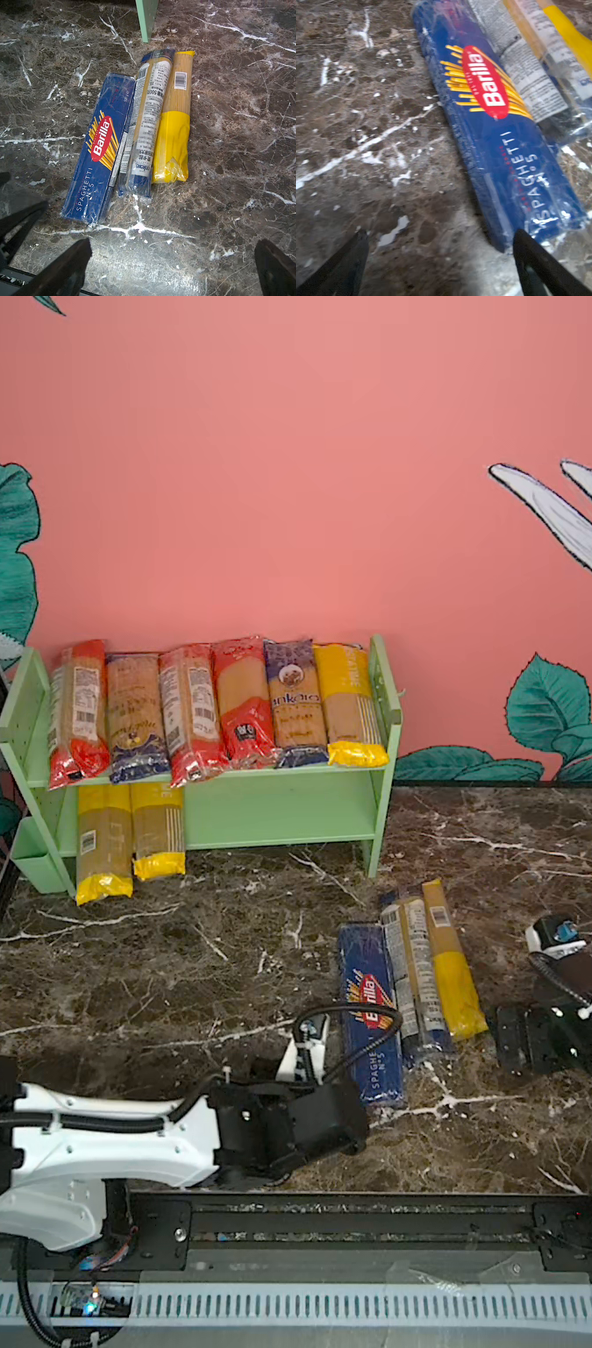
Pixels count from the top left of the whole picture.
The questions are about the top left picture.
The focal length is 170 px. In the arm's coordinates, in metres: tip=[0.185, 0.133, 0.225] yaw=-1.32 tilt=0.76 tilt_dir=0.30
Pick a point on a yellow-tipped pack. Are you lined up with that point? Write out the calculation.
Yellow-tipped pack: at (174, 128)
Spot straight below the gripper: (176, 218)
Gap right in the image ≈ 0.000 m
Gap up in the image ≈ 0.150 m
Image right, in the arm's axes = (cos(yaw), sin(yaw)) = (cos(-1.32), sin(-1.32)) = (0.248, -0.969)
Image up, in the arm's axes = (-sin(yaw), cos(yaw)) = (0.969, 0.248)
Move = gap right × image right + gap up × image up = 0.000 × (0.248, -0.969) + 0.150 × (0.969, 0.248) = (0.145, 0.037) m
Goal = tip + move = (0.185, 0.133) + (0.145, 0.037) = (0.330, 0.170) m
Length of the move = √(0.145² + 0.037²) = 0.150 m
Lined up (within 0.02 m)? 0.150 ≥ 0.02, so no
